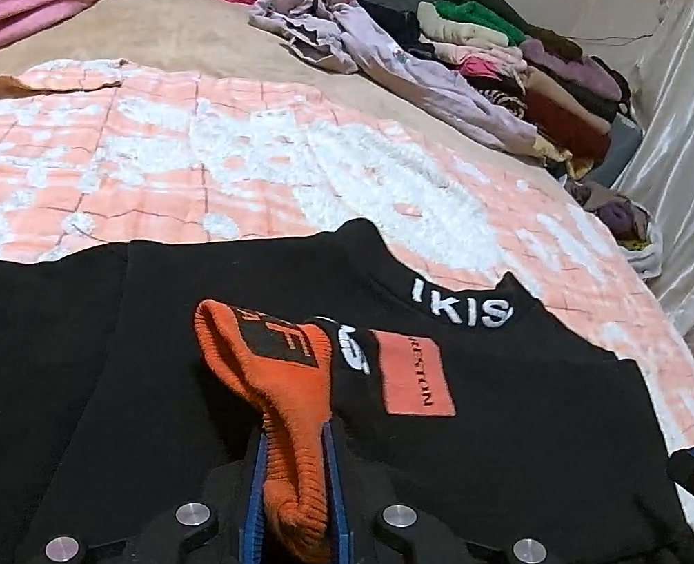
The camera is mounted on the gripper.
The image puts the peach-and-white checked blanket at (155, 147) at a depth of 27.3 centimeters.
Looking at the spot at pixel (470, 99) and the spot at pixel (623, 435), what sits nearer the lens is the spot at pixel (623, 435).
The peach-and-white checked blanket at (155, 147) and the spot at pixel (370, 337) sit about 21.0 centimeters from each other.
The distance between the camera and the spot at pixel (305, 542) comes out to 8.4 centimeters.
In this image, the depth of the spot at pixel (370, 337) is roughly 18.6 centimeters.
The camera is separated from the spot at pixel (87, 404) by 11.1 centimeters.
Relative to the camera, the spot at pixel (342, 255) sits at a depth of 21.8 centimeters.
